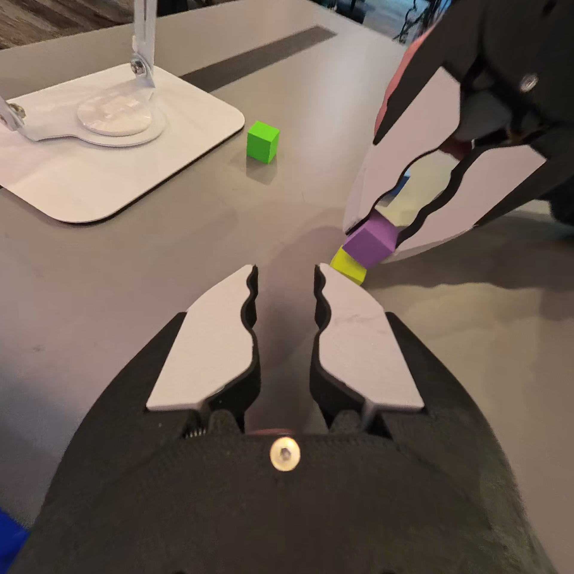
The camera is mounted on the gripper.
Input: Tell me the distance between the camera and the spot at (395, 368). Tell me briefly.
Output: Somewhere near 71 millimetres.
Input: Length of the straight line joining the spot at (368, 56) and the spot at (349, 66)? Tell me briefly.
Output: roughly 82 millimetres
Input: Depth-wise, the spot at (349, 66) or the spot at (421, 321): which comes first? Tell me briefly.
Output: That's the spot at (421, 321).
